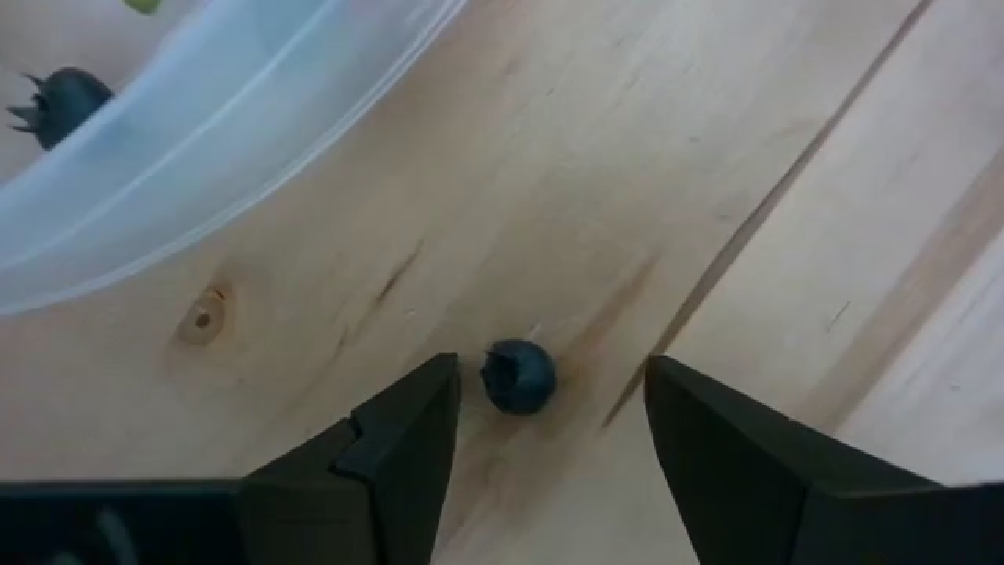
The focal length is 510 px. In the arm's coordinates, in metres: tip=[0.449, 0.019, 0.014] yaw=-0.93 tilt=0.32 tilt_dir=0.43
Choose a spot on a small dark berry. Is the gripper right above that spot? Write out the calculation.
Small dark berry: at (518, 377)
Going straight down, the gripper lands at: (553, 376)
Error right in the picture ~ -0.007 m
Error up in the picture ~ 0.000 m
Picture right, in the arm's axes = (cos(yaw), sin(yaw)) = (cos(-0.93), sin(-0.93)) = (0.598, -0.802)
Picture up, in the arm's axes = (-sin(yaw), cos(yaw)) = (0.802, 0.598)
Move = error right * picture right + error up * picture up = -0.007 * (0.598, -0.802) + 0.000 * (0.802, 0.598) = (-0.004, 0.006) m
Target = tip + move = (0.449, 0.019) + (-0.004, 0.006) = (0.445, 0.025) m
Length of the move = sqrt((-0.004)**2 + 0.006**2) = 0.007 m
Lined up (within 0.02 m)? 0.007 < 0.02, so yes
